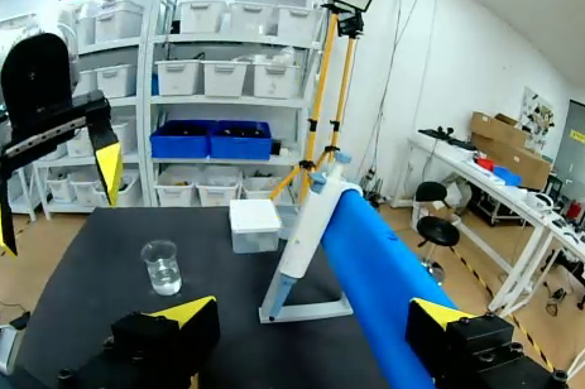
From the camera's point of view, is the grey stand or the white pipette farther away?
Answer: grey stand
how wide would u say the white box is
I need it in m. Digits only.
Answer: 0.106
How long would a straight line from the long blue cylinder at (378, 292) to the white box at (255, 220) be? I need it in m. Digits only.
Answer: 0.419
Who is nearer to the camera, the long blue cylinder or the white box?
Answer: long blue cylinder
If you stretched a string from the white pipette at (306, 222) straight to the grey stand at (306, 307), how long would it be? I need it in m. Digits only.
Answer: 0.229
